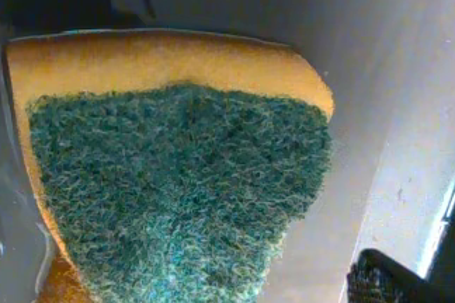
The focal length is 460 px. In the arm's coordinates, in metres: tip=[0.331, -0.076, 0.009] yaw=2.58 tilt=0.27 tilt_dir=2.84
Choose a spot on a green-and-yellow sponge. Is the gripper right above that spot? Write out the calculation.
Green-and-yellow sponge: pixel (177, 194)
Spot straight below the gripper: (170, 271)
Error right in the picture: about 0.000 m
Error up in the picture: about 0.022 m
Picture right, in the arm's axes = (cos(yaw), sin(yaw)) = (cos(2.58), sin(2.58)) = (-0.846, 0.533)
Picture up, in the arm's axes = (-sin(yaw), cos(yaw)) = (-0.533, -0.846)
Move = error right * picture right + error up * picture up = 0.000 * (-0.846, 0.533) + 0.022 * (-0.533, -0.846) = (-0.012, -0.019) m
Target = tip + move = (0.331, -0.076) + (-0.012, -0.019) = (0.319, -0.095) m
Length of the move = sqrt((-0.012)^2 + (-0.019)^2) = 0.022 m
Lined up (within 0.02 m)? 0.022 >= 0.02, so no
